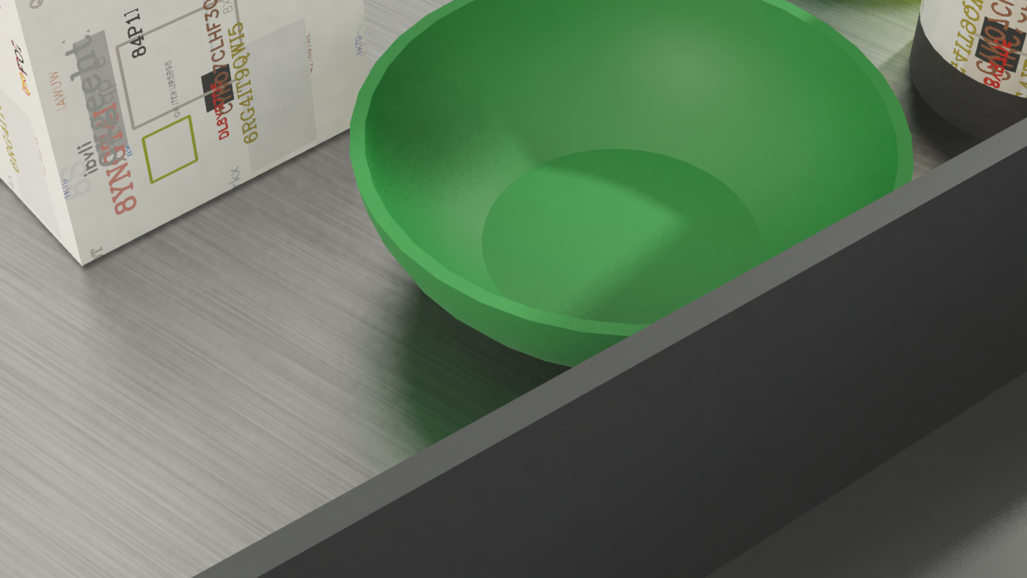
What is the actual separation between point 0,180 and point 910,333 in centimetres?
20.6

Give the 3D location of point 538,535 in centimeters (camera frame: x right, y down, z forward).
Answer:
(0.4, 3.7, 25.5)

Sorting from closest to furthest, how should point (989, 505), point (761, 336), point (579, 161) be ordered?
point (761, 336) < point (989, 505) < point (579, 161)

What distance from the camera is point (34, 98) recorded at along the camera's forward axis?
32.8cm

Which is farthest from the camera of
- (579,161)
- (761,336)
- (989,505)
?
(579,161)

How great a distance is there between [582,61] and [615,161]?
0.080ft

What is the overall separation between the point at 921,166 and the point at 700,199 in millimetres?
54

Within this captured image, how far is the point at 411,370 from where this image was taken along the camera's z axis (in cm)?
34.0

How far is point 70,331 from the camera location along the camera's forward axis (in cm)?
34.7

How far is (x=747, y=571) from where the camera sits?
0.30 meters

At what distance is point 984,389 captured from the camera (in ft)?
1.08

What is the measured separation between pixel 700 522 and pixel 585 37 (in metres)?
0.14

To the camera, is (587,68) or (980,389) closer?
(980,389)

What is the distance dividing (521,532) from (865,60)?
151mm

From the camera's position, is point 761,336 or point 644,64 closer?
point 761,336

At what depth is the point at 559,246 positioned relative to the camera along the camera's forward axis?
359mm

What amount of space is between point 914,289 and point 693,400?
49 mm

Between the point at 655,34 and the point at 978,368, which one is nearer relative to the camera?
the point at 978,368

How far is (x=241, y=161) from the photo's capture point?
373 millimetres

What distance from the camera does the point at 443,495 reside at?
231mm

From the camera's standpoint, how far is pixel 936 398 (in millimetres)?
317

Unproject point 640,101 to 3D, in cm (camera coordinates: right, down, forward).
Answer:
(2.9, -4.3, 38.2)

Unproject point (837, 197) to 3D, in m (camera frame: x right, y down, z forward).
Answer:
(0.068, -0.019, 0.352)
